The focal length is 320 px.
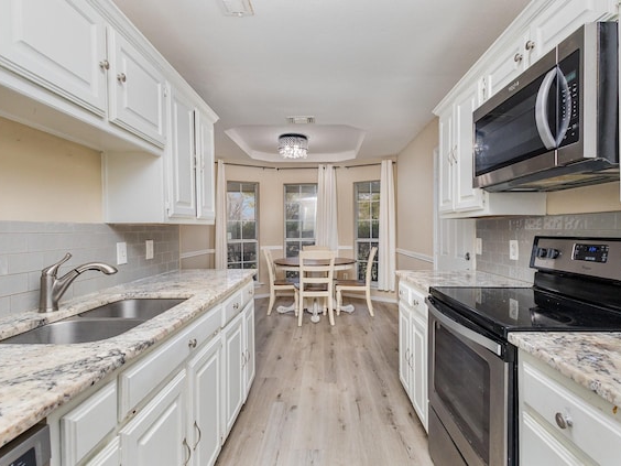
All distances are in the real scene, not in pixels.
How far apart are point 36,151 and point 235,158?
11.9ft

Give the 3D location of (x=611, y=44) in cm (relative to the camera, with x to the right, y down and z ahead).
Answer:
(93, -58, 96)

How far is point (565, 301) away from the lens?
133cm

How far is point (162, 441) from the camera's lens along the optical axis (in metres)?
1.06

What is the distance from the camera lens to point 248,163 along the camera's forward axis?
205 inches

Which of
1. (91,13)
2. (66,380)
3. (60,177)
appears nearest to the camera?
(66,380)

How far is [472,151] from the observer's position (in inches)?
68.5

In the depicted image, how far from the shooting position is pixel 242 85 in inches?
98.9

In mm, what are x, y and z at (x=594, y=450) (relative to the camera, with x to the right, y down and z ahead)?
(624, 477, 679)

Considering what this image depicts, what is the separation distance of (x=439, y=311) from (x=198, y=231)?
3.76 metres

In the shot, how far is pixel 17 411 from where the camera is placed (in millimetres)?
574

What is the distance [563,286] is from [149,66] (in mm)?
2250

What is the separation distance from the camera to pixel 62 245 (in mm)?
1447

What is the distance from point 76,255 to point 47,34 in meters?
0.93

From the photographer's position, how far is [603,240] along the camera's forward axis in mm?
1238

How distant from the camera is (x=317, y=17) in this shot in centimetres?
169

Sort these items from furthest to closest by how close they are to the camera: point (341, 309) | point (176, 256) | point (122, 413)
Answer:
1. point (341, 309)
2. point (176, 256)
3. point (122, 413)

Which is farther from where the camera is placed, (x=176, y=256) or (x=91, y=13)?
(x=176, y=256)

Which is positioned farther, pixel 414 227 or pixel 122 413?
pixel 414 227

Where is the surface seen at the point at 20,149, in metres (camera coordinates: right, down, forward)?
(-1.16, -0.33, 1.30)

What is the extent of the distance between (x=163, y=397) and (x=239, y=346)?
0.92 metres

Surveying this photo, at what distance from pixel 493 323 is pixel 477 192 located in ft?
3.04

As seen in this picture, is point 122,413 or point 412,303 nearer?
point 122,413
